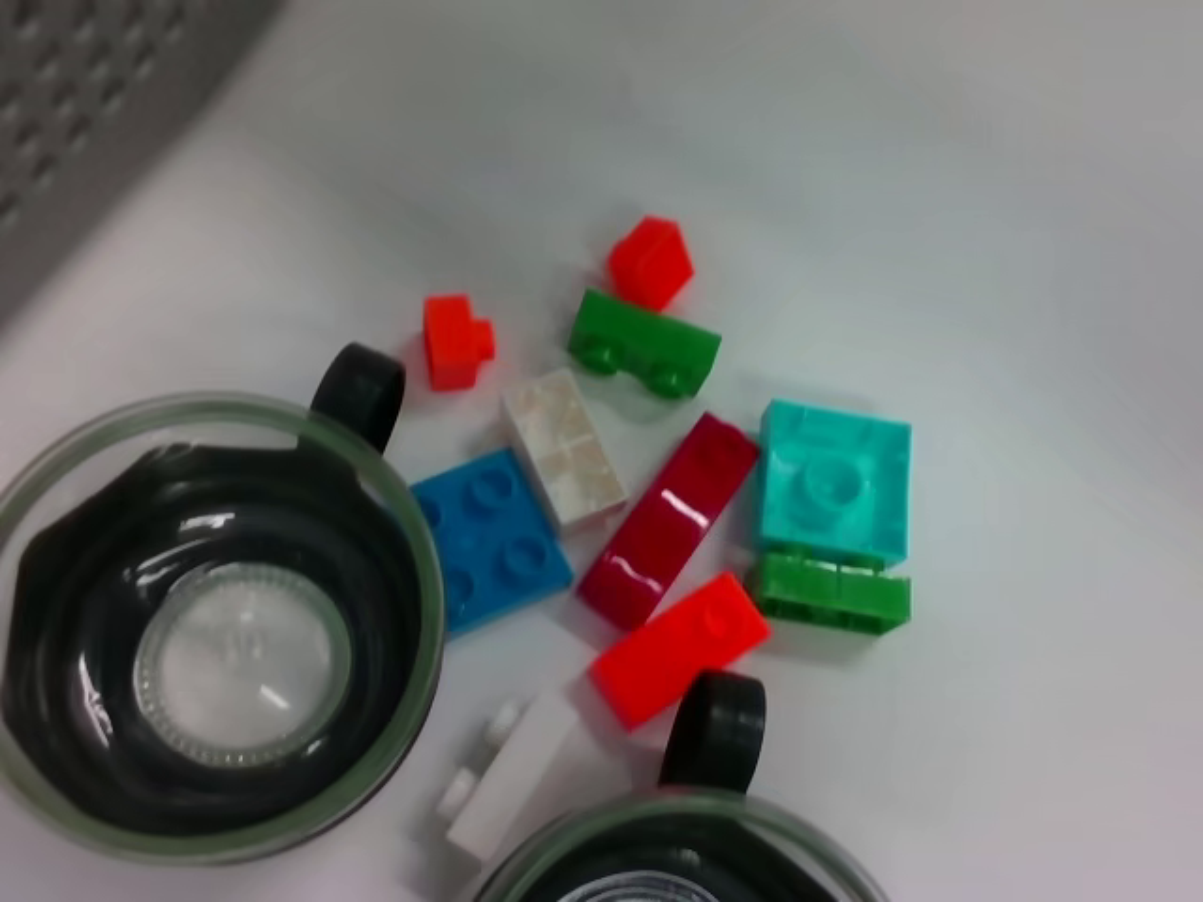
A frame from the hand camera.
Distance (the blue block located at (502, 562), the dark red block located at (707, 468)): 48mm
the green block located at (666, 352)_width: 14mm
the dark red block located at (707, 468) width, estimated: 15mm
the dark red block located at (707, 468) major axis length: 49mm
